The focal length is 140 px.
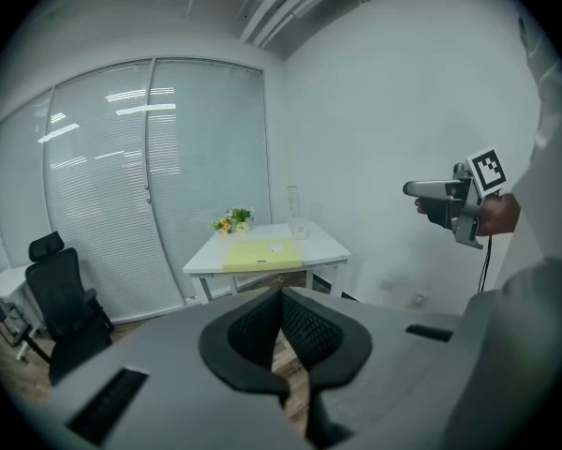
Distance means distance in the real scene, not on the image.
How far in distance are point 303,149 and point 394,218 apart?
1.031 meters

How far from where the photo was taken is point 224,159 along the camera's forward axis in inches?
45.18

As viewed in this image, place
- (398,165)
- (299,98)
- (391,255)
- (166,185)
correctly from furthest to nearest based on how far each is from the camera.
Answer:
1. (299,98)
2. (166,185)
3. (391,255)
4. (398,165)

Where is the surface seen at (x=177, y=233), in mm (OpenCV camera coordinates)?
(-887, 82, 1056)

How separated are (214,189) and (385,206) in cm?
134.8

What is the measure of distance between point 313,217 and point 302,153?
0.664 metres

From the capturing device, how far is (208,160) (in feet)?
3.532

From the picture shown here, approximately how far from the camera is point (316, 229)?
100.3 centimetres

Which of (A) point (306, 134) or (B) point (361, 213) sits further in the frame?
(A) point (306, 134)

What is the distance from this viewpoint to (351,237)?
1065 mm

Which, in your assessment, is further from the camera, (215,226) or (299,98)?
(299,98)

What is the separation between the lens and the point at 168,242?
1022mm

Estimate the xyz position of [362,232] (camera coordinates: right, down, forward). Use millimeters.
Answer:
(616, 56, 979)

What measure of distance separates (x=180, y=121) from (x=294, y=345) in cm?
149.1

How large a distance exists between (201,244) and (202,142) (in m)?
0.898

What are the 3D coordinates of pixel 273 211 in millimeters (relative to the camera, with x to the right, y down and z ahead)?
(-76, -146, 1507)

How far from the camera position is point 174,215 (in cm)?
101.8

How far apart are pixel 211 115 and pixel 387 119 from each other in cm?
138.1

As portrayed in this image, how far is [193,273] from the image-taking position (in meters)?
0.589

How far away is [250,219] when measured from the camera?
42.59 inches

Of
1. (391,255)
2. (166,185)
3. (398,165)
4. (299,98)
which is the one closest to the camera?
(398,165)

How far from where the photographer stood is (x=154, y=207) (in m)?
0.911

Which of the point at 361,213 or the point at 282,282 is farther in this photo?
the point at 282,282
